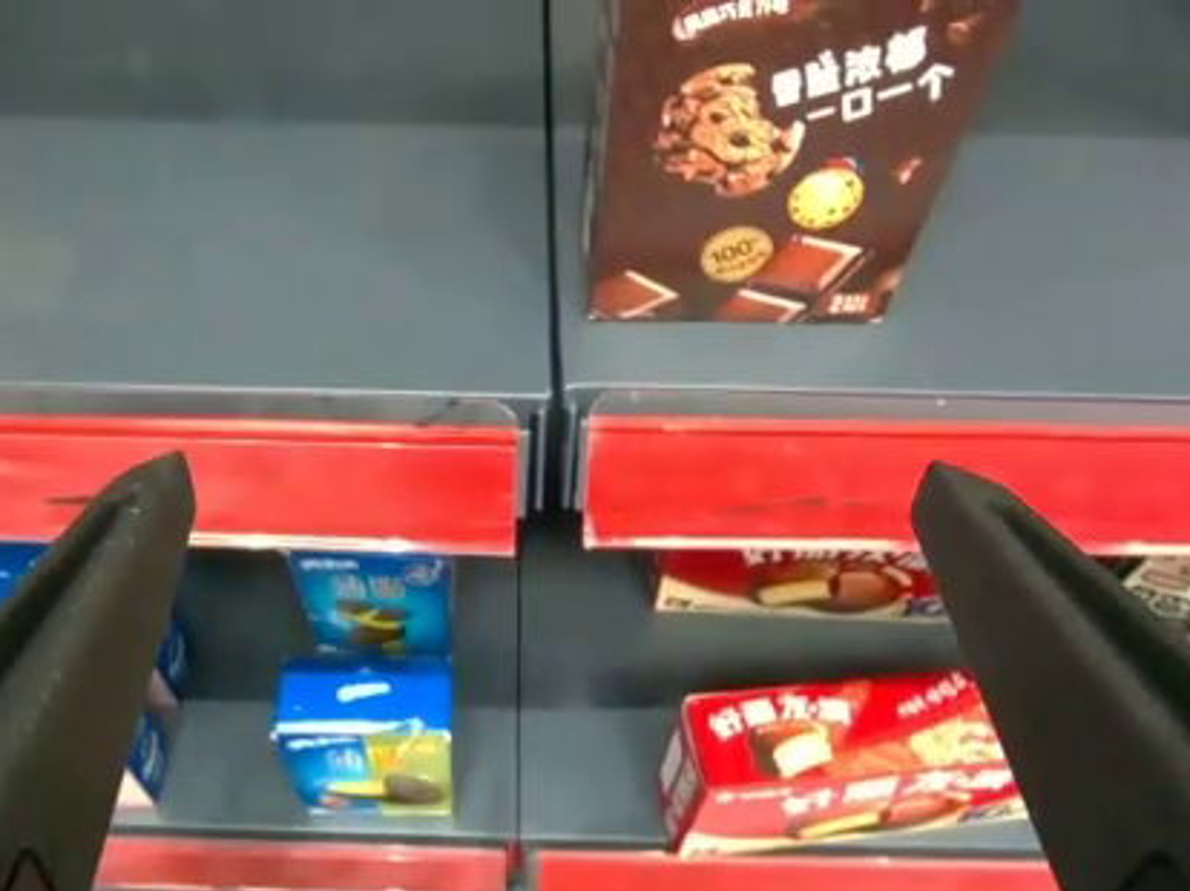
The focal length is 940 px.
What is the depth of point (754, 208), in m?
0.255
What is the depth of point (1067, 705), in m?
0.091
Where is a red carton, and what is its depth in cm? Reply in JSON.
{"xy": [806, 763], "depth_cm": 50.7}
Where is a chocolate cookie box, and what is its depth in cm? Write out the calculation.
Position in the image: (789, 104)
Edge pixels: (590, 162), (949, 162)
Size in the image = 949 − 590 = 359 px
Physical size ≈ 9.3 cm
Distance = focal length × physical size ÷ size in the image = 940 × 9.3 ÷ 359 = 24.4 cm
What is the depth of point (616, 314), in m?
0.286
